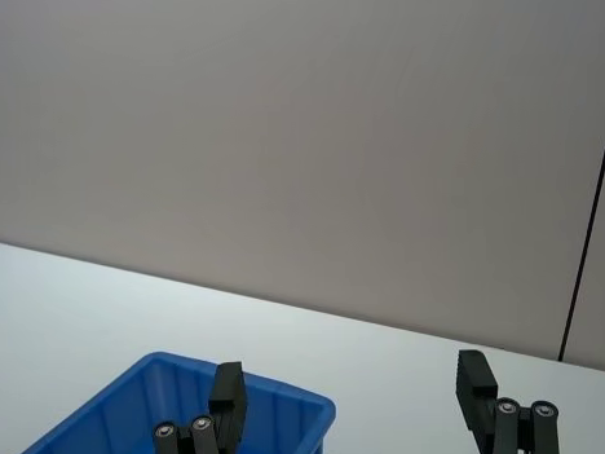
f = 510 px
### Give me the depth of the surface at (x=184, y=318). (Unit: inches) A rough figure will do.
25 in

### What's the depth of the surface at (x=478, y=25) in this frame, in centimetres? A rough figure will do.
47 cm

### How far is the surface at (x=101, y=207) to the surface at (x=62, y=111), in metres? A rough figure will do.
0.14 m

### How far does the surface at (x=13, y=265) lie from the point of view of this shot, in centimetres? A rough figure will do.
79 cm

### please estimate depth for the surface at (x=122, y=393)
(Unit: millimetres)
415 mm

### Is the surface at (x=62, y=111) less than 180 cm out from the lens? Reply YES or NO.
YES

